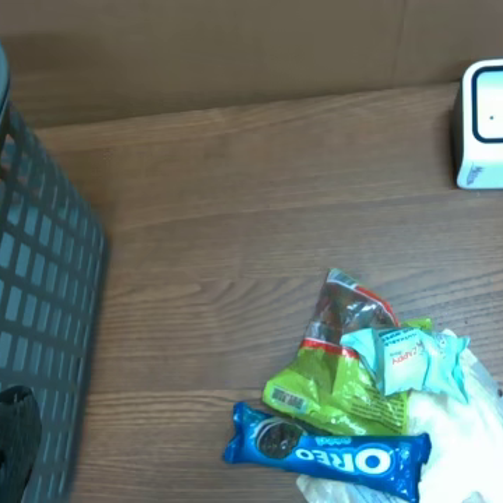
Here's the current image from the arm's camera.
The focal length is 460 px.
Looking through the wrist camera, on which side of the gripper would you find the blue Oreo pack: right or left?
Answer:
right
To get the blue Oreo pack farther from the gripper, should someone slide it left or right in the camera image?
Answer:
right
